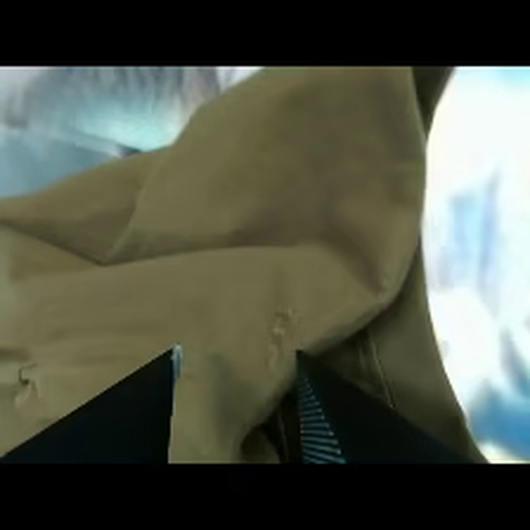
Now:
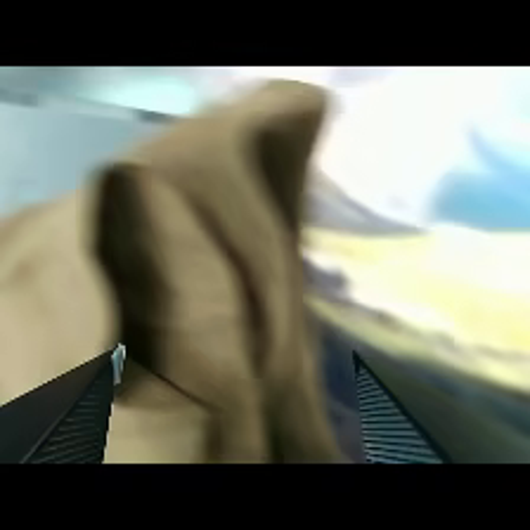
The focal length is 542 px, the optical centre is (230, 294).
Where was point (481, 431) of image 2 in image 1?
on the gripper
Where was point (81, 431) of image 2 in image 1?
on the gripper
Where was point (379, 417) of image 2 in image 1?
on the gripper
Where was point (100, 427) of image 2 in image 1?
on the gripper
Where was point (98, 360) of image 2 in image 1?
on the gripper
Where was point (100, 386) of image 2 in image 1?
on the gripper
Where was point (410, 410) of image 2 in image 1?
on the gripper
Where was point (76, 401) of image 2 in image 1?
on the gripper
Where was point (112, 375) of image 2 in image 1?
on the gripper
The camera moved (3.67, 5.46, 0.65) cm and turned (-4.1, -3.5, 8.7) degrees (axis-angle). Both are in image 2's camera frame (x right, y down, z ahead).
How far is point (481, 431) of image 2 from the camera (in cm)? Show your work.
Same point in image 1: it moves with the camera, so can't triangulate
Depth by eye: about 13.7 cm
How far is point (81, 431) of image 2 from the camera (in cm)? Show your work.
Same point in image 1: it moves with the camera, so can't triangulate
Depth by eye: about 16.0 cm
